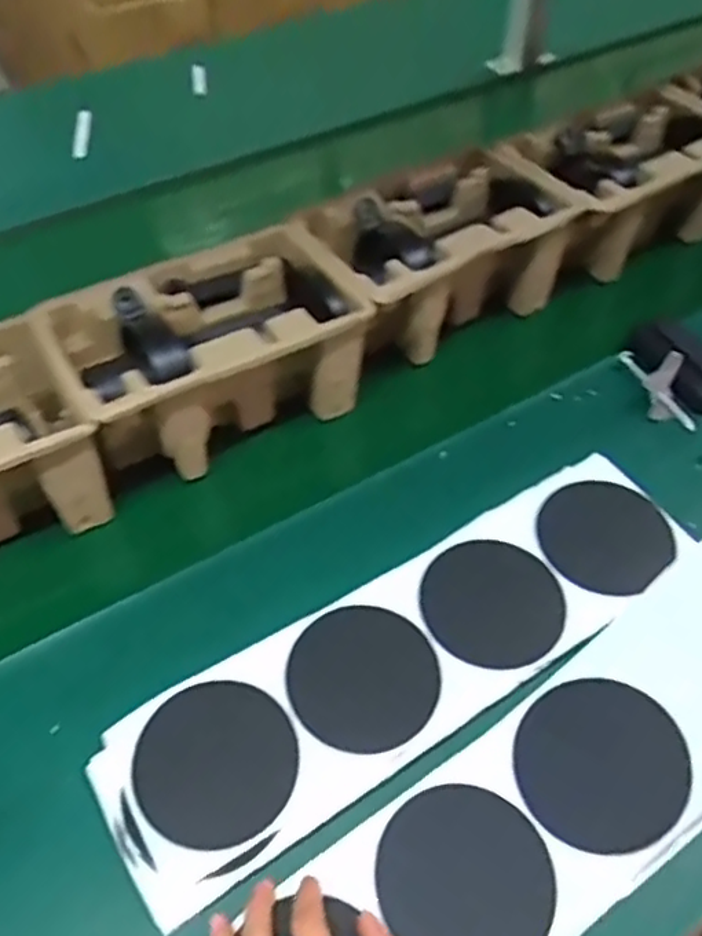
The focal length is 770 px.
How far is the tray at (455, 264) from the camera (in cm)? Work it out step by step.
Edge pixels: (371, 299), (586, 194)
Real span ≈ 22.1 cm
Span in the image = √((586 - 371)² + (299 - 194)²) = 239 px
Distance = focal length · real span / span in the image = 770 · 22.1 / 239 = 71.2 cm
